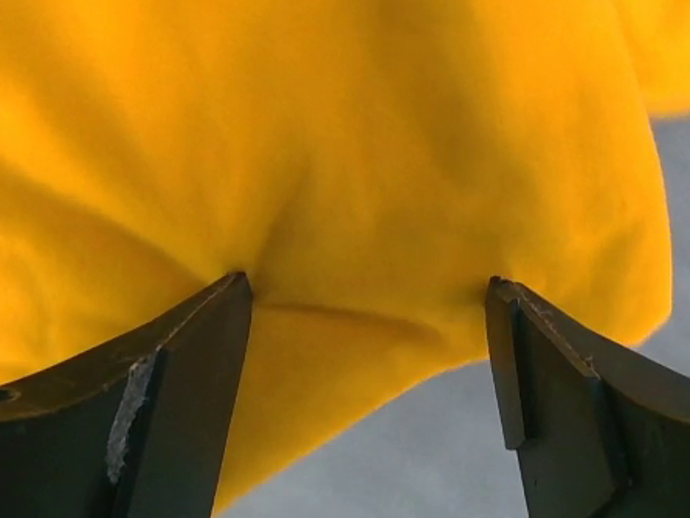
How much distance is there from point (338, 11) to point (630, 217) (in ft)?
0.317

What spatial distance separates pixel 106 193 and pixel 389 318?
7.7cm

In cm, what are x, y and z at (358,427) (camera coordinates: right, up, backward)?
(0.4, -4.8, -17.6)

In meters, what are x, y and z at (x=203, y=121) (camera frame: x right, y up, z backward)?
(-0.034, 0.033, -0.146)

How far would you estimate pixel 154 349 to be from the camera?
0.323 feet

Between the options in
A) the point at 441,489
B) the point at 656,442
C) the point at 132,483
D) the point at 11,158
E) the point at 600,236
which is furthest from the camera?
the point at 441,489

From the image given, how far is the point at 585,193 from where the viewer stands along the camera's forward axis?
6.24 inches

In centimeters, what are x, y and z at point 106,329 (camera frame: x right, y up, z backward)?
(-5.7, -1.7, -14.9)

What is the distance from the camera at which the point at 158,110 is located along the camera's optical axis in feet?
0.469

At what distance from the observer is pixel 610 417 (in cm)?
7.6

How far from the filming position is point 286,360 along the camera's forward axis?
159 mm

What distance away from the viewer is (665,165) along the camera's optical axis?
177 mm

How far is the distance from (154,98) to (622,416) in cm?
11.9

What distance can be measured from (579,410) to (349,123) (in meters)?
0.090

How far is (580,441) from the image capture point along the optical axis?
3.44 inches

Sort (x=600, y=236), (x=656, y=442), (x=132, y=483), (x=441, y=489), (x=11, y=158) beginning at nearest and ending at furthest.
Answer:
(x=656, y=442) < (x=132, y=483) < (x=11, y=158) < (x=600, y=236) < (x=441, y=489)

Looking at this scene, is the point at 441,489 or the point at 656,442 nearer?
the point at 656,442

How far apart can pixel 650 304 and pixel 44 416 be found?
16.4 centimetres

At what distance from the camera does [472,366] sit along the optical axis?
0.589 ft

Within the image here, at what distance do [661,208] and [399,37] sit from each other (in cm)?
8.9

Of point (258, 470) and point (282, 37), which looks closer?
point (282, 37)

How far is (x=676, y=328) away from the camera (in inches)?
7.57

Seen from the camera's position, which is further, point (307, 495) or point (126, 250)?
point (307, 495)
